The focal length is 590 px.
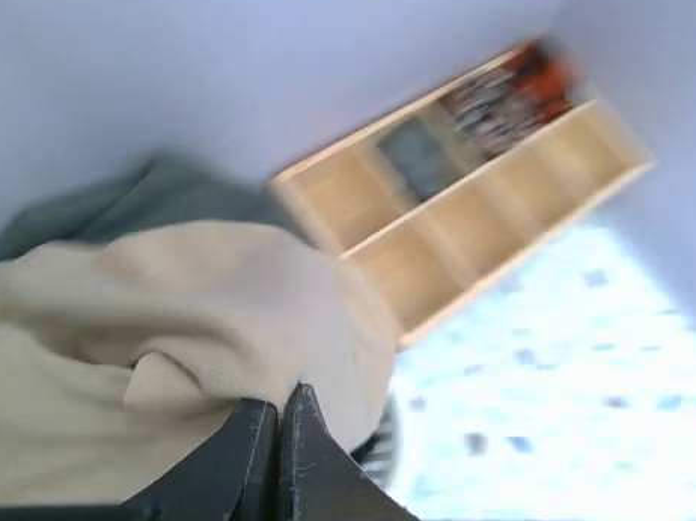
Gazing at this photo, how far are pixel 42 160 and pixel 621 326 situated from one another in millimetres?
490

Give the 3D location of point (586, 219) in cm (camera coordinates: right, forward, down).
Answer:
(23.0, 58.2, -3.9)

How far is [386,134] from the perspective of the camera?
49.4 cm

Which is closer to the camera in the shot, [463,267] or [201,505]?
[201,505]

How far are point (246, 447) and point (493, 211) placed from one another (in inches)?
16.82

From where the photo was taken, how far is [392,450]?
0.356 m

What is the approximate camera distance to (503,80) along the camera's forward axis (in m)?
0.540

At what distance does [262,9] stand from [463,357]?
31.6 cm

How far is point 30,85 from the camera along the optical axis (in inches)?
8.85

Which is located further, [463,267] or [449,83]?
[449,83]

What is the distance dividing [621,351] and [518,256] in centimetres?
15.1

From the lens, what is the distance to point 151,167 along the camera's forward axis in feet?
1.068

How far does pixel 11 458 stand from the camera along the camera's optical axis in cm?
18.2

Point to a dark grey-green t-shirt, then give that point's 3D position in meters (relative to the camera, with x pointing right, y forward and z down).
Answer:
[127, 194], at (-0.121, 0.317, -0.036)

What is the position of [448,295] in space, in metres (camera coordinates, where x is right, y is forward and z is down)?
(0.077, 0.456, 0.028)

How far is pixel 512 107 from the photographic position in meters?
0.534

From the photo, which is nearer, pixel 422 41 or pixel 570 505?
pixel 422 41

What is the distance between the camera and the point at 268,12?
0.934 feet
